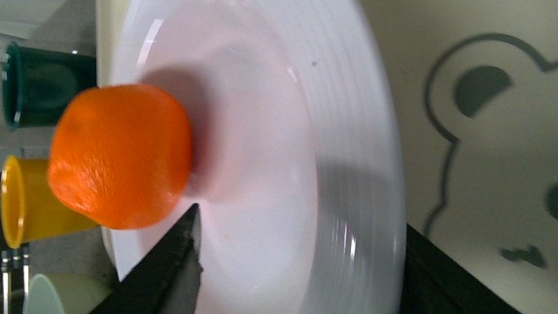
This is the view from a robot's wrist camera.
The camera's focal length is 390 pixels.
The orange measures 7 cm across.
